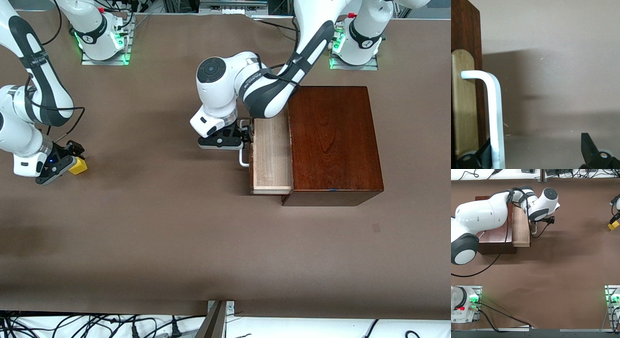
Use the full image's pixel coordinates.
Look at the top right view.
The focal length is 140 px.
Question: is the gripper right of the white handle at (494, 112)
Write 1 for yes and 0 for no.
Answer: 1

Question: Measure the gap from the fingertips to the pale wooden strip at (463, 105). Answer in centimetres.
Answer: roughly 9.2 centimetres

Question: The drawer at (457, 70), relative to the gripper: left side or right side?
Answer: left

